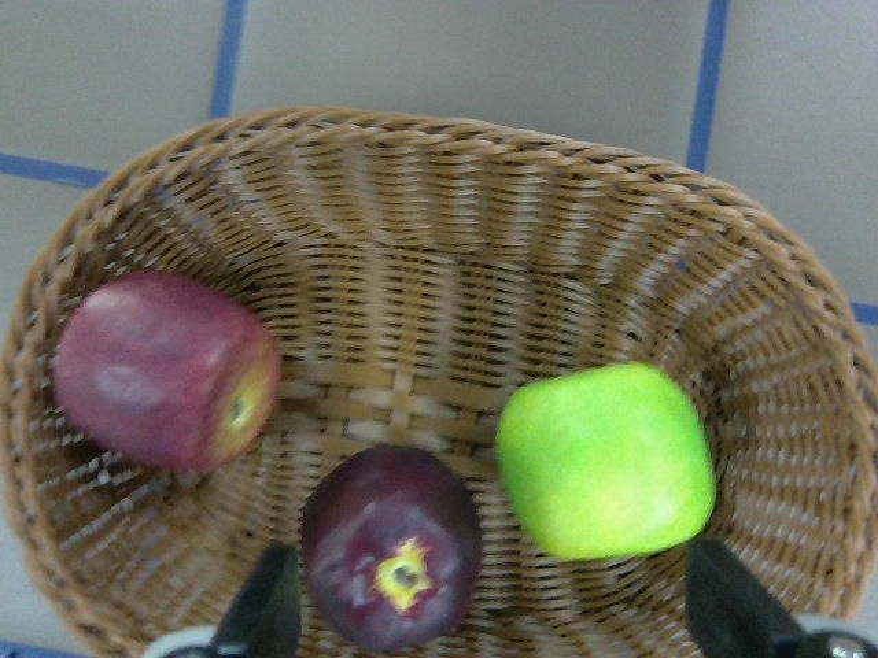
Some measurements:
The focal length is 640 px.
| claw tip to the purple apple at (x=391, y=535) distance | 8.0 cm |
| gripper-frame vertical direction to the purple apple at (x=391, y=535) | down |
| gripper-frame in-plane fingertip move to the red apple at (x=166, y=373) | left by 11.0 cm; up by 3.4 cm |
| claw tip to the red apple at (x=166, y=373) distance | 13.6 cm |
